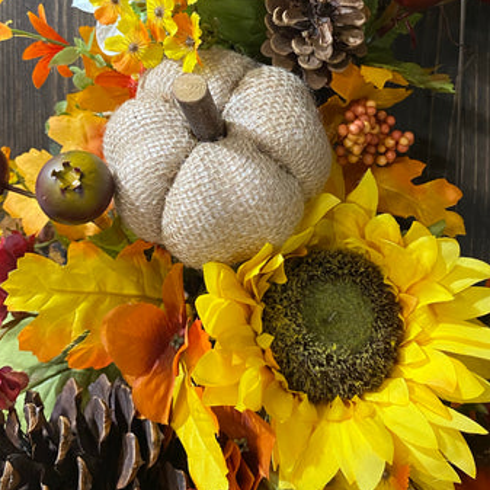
Let me know whether the sunflower with green center at pixel <356, 346> exceeds 30 centimeters in width. Write 1 for yes and 0 for no. -> 0
narrower than 2.3 centimeters, the decorative berry sprig? Write 1 for yes and 0 for no. -> 0
More than 14 centimeters wide: is that true of the burlap pumpkin at pixel <221, 169>? Write 1 for yes and 0 for no. -> 0
Do you know how wide the sunflower center disc at pixel <333, 324> is? A rough figure will do. Reply in plain English. -> The width across the sunflower center disc at pixel <333, 324> works out to 7 centimeters.
